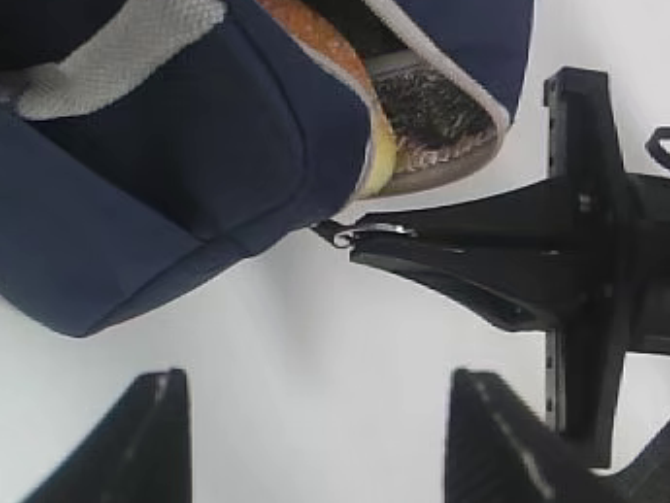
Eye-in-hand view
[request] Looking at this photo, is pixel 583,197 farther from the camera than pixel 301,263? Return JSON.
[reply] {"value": false}
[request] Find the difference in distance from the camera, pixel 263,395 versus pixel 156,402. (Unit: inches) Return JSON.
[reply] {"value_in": 12.7}
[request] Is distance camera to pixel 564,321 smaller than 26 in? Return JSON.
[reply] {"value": true}
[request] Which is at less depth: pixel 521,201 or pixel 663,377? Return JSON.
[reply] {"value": "pixel 521,201"}
